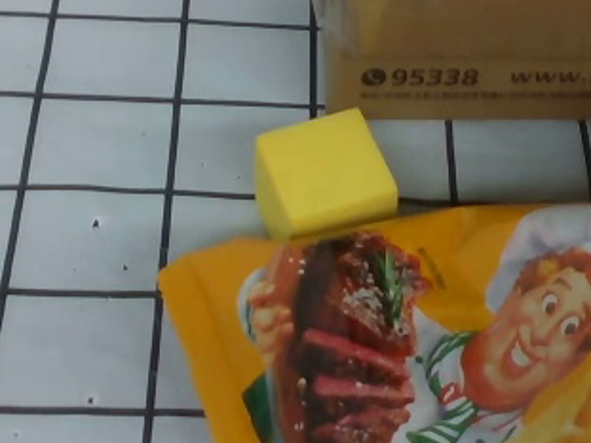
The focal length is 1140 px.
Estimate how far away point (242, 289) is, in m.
0.327
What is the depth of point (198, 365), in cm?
33.2
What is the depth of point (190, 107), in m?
0.418
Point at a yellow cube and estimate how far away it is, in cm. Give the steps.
Pixel: (324, 177)
Opposite edges: (257, 191), (382, 160)
Span in pixels = √((382 - 257)² + (191 - 160)²) = 129 px
True span ≈ 4.2 cm
Depth = focal length × true span / span in pixels = 1140 × 4.2 / 129 = 37.1 cm
